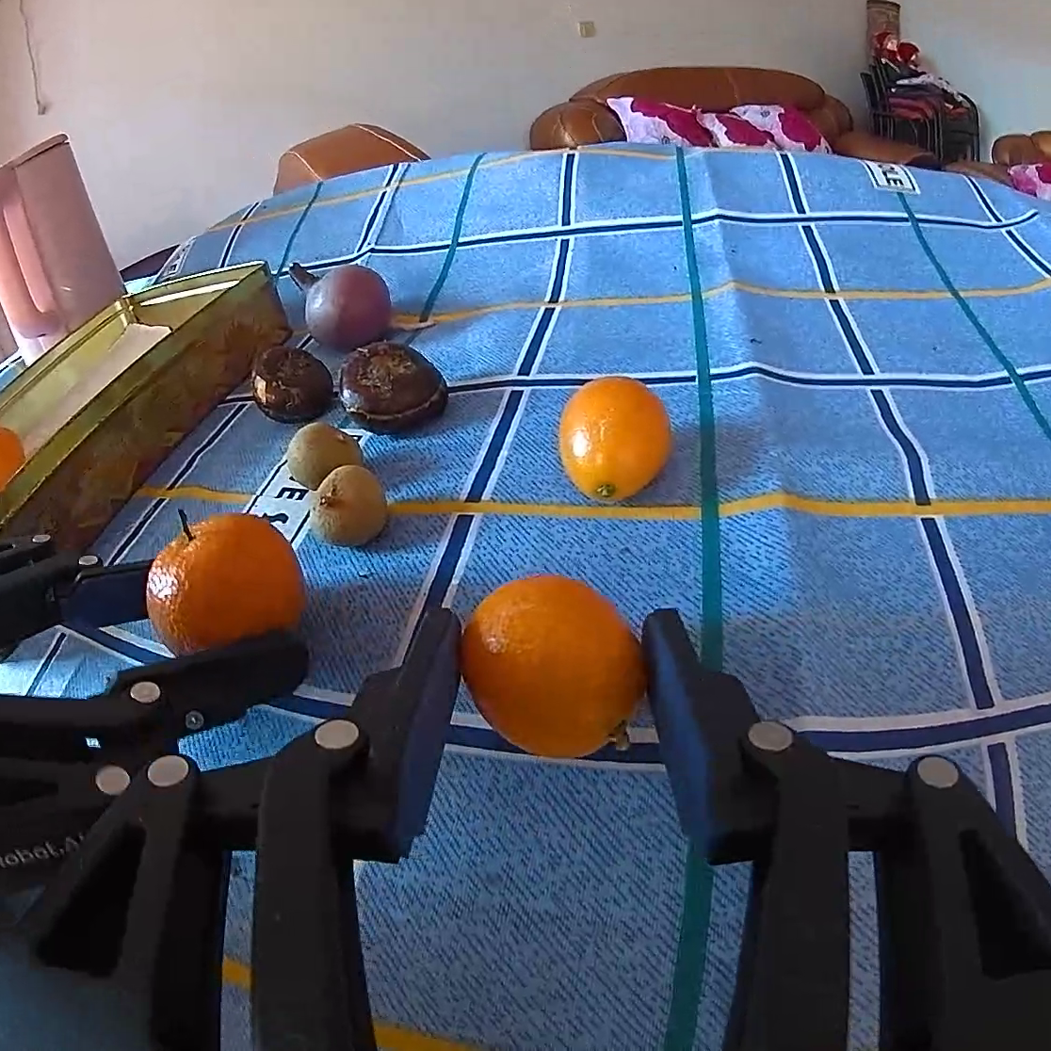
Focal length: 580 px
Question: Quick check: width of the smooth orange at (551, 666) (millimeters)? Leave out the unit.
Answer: 34

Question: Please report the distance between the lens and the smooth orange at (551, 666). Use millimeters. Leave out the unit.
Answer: 102

